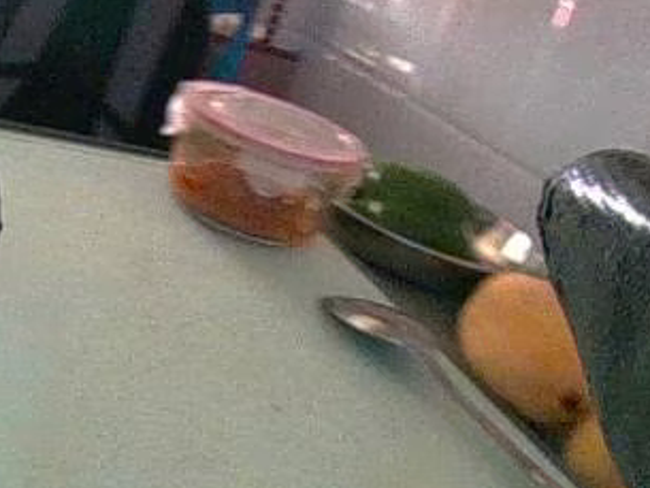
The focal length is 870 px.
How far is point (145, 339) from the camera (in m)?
0.304
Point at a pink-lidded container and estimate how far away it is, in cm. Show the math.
Position in the image: (254, 158)
Edge pixels: (174, 139), (342, 195)
Size in the image = √((342 - 174)² + (195 - 139)²) = 177 px
Physical size ≈ 9.7 cm
Distance = focal length × physical size / size in the image = 870 × 9.7 / 177 = 47.7 cm
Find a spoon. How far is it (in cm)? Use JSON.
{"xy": [478, 399], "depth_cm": 34.0}
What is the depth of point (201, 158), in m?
0.441
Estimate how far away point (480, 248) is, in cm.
53.0
